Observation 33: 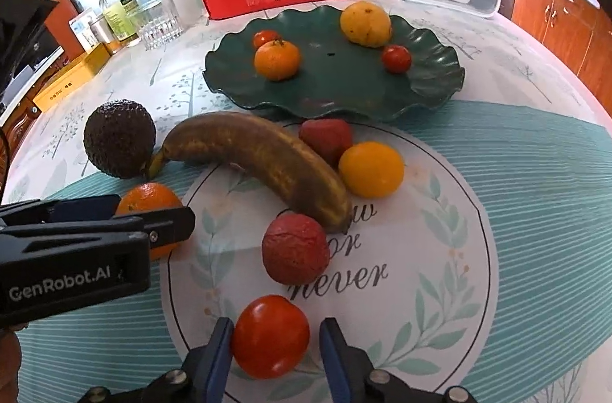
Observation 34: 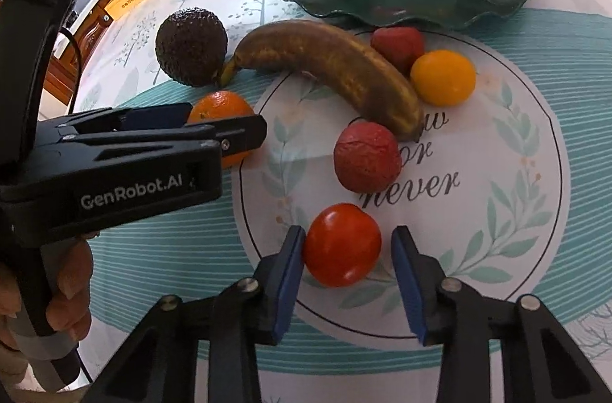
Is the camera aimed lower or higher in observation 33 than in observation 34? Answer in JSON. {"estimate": "higher"}
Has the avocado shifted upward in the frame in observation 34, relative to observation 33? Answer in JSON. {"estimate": "yes"}
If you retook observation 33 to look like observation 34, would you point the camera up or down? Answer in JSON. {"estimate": "down"}
